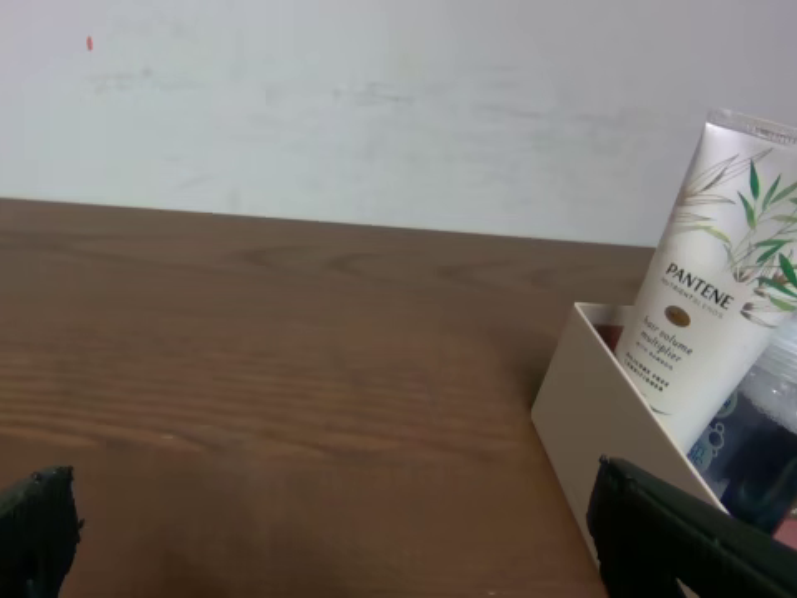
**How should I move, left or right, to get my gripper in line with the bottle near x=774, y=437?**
right

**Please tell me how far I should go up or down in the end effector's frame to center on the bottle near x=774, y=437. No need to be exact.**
down 9cm

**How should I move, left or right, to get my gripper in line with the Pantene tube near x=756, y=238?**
right

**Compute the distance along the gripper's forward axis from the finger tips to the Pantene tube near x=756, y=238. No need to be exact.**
14cm

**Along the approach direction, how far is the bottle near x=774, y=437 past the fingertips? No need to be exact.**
12cm

